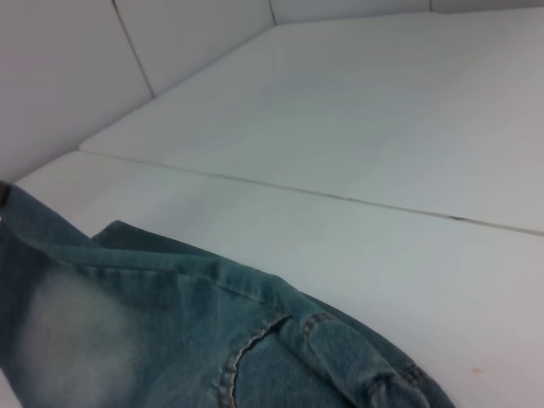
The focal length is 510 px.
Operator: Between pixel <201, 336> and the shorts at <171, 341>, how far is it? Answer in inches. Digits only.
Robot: 1.1
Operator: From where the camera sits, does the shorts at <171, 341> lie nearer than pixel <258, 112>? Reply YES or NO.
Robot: YES
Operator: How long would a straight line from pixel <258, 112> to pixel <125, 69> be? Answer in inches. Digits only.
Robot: 11.4
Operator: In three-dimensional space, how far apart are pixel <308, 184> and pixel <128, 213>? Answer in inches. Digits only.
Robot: 9.2
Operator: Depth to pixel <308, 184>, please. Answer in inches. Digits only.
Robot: 22.9
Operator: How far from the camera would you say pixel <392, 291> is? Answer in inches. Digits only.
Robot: 16.0
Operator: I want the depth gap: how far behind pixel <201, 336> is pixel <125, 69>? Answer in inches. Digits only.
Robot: 20.7
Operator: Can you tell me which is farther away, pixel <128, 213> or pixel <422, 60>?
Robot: pixel <422, 60>
